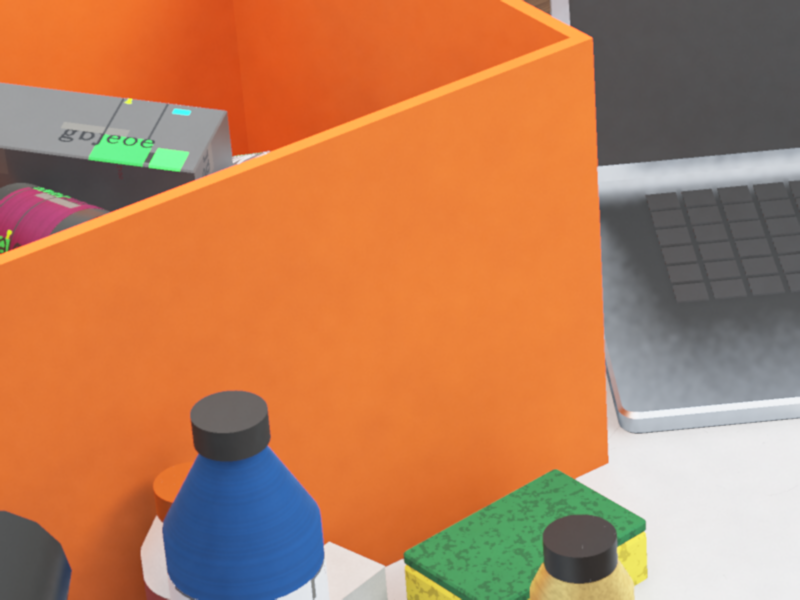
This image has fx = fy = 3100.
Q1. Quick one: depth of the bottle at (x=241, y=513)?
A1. about 3.9 ft

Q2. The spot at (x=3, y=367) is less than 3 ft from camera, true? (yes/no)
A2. no

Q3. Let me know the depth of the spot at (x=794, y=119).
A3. about 5.4 ft

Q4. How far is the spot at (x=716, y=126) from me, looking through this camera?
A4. about 5.4 ft

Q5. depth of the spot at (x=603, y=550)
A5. about 4.0 ft

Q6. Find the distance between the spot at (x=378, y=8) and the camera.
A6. about 4.8 ft

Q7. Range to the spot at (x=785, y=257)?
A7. about 5.1 ft

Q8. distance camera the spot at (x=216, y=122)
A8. about 4.5 ft

